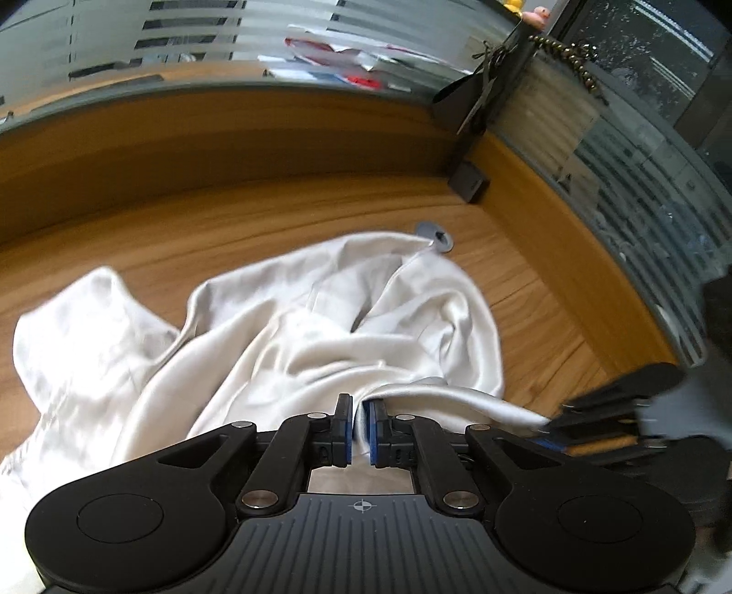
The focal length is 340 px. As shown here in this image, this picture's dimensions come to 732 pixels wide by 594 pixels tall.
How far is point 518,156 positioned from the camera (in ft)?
1.593

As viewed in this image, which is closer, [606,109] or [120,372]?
[120,372]

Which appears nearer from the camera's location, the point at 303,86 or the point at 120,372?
the point at 120,372

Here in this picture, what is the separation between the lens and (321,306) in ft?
1.009

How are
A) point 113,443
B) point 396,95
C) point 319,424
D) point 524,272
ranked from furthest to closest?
point 524,272 > point 396,95 > point 113,443 > point 319,424

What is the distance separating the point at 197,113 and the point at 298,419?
13.49 inches

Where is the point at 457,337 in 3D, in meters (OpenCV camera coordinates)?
(0.094, 0.019, 0.336)

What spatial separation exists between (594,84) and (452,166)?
31.2cm

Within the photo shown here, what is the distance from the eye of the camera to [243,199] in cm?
38.1

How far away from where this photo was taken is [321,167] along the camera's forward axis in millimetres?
452

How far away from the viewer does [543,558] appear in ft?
0.125

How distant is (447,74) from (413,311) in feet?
1.231

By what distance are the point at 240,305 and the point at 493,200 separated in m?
0.461

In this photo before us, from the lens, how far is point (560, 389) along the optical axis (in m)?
0.388

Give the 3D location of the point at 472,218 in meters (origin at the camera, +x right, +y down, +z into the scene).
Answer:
(0.183, -0.167, 0.539)

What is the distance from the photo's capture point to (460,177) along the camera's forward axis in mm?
559

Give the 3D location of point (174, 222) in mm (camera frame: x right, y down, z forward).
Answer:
(-207, -105, 326)

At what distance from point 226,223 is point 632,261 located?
553 mm

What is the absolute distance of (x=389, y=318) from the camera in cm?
32.4

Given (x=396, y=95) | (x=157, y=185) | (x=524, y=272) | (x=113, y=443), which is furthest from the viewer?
(x=524, y=272)

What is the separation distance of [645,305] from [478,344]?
0.297 metres

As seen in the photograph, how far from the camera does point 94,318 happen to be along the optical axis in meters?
0.209

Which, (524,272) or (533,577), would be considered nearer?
(533,577)
